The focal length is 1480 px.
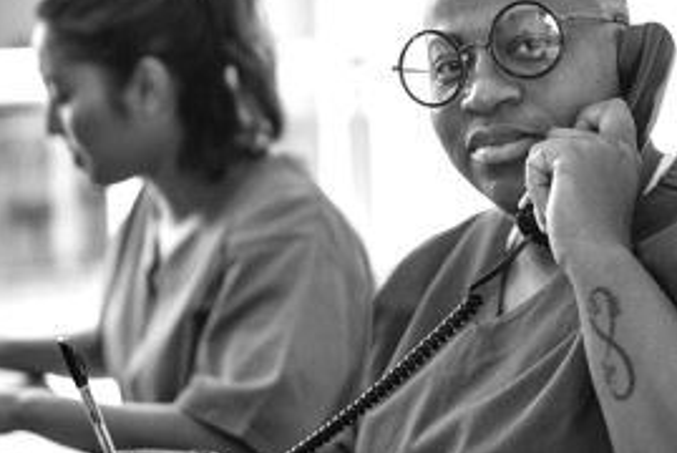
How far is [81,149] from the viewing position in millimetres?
2155

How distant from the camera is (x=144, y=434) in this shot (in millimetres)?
1825

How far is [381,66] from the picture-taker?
319 cm

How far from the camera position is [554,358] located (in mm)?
1284

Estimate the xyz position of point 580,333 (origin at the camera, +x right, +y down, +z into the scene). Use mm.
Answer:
(205, 91, 1254)

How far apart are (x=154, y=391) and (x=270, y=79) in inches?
18.9

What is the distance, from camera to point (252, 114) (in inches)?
86.4

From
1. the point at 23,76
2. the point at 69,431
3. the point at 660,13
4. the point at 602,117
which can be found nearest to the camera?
the point at 602,117

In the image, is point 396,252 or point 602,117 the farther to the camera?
point 396,252

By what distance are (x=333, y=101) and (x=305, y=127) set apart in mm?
3515

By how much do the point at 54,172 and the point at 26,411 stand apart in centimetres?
741

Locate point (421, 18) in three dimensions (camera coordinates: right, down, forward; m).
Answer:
(0.08, -0.20, 1.43)

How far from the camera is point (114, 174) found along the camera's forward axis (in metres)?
2.18

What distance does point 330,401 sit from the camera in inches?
74.8

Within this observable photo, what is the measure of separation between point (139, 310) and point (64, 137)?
0.92 ft

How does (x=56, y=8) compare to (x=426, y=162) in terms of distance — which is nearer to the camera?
(x=56, y=8)

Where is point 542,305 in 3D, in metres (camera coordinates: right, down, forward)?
(0.19, 0.07, 1.35)

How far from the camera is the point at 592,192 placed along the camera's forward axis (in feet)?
4.01

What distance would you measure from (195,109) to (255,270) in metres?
0.31

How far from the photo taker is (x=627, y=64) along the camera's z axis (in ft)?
4.46

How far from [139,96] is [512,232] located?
0.79 meters

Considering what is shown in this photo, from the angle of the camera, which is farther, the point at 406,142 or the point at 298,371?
the point at 406,142

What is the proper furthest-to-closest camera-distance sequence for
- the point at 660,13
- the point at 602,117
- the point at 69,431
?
1. the point at 660,13
2. the point at 69,431
3. the point at 602,117
